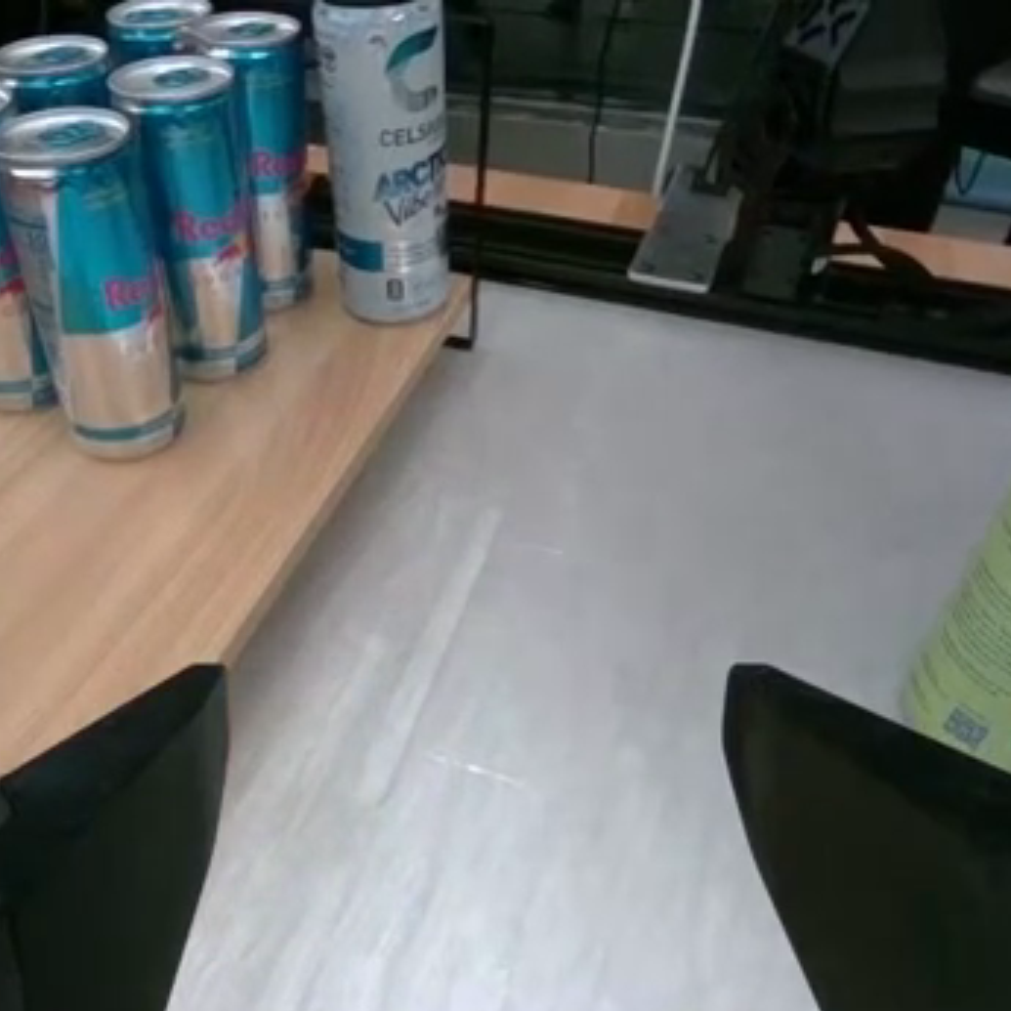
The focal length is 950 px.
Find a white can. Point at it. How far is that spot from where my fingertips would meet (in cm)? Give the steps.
Where the fingertips would meet: at (471, 702), depth ≈ 11.0 cm
White can: at (391, 121), depth ≈ 42.1 cm
Forward = object depth - fingertip depth = 42.1 - 11.0 = 31.1 cm
Right of the fingertips ≈ -0.7 cm
Down from the fingertips ≈ -20.4 cm
Total distance = √(forward² + right² + down²) = √(31.1² + (-0.7)² + (-20.4)²) = 37.2 cm
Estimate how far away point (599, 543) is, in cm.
43.5
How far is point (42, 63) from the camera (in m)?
0.408
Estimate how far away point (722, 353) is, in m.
0.549
